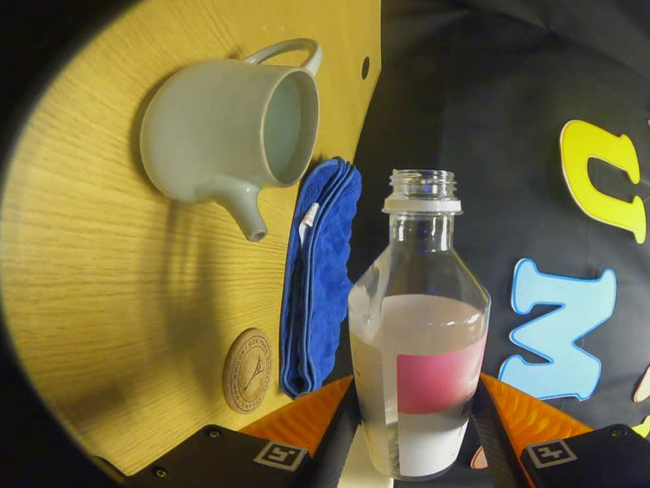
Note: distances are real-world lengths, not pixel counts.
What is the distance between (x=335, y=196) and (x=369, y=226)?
0.181 m

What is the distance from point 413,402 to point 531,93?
2.238ft

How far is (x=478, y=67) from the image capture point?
1.418 feet

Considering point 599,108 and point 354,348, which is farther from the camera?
point 599,108

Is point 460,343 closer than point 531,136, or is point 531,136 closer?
point 460,343

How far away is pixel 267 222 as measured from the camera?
0.911ft

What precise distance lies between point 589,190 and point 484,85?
351 millimetres

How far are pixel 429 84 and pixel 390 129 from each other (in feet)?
0.488

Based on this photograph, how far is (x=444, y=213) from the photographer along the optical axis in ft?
0.290

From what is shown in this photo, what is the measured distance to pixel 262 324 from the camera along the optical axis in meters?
0.273

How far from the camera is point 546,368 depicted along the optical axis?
0.387m

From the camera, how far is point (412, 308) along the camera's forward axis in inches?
3.28

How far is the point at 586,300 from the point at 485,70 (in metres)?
0.614

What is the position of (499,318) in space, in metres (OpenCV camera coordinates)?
(0.309, 0.155, 0.424)

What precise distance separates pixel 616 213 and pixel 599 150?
0.592 ft

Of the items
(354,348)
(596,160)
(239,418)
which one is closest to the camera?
(354,348)

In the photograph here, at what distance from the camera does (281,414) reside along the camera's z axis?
3.80 inches

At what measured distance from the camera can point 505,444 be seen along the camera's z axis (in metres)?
0.056

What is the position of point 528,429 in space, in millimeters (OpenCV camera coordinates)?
(63, 74, 58)

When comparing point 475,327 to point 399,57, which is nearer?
point 475,327

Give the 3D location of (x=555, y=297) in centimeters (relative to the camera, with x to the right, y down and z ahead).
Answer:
(43.2, 11.8, 40.0)

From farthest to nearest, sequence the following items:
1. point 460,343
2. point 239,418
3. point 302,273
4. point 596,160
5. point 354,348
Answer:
point 596,160 → point 302,273 → point 239,418 → point 354,348 → point 460,343

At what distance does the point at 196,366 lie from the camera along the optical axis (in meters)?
0.170
